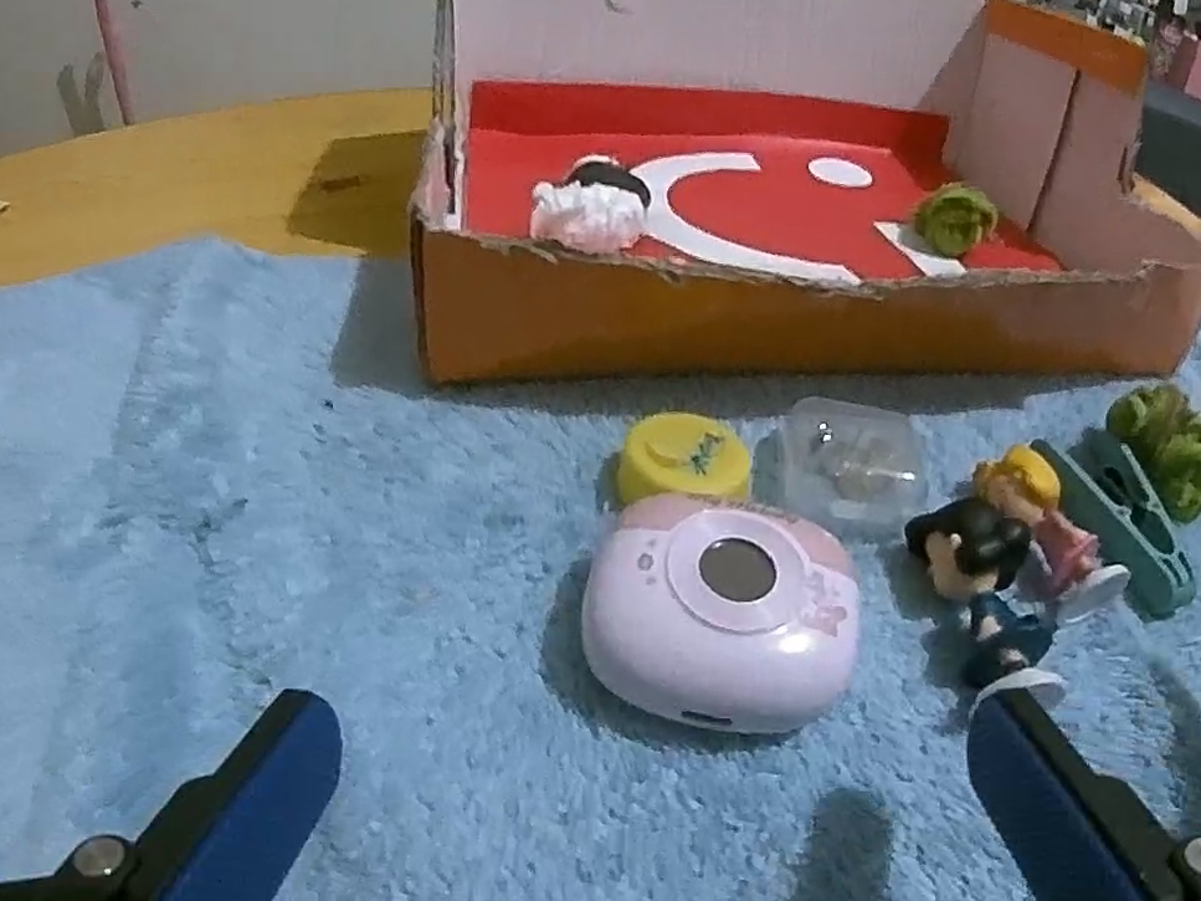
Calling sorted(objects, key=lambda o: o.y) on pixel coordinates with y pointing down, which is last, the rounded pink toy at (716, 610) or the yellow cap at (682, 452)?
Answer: the rounded pink toy
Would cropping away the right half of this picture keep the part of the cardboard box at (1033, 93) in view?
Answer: no
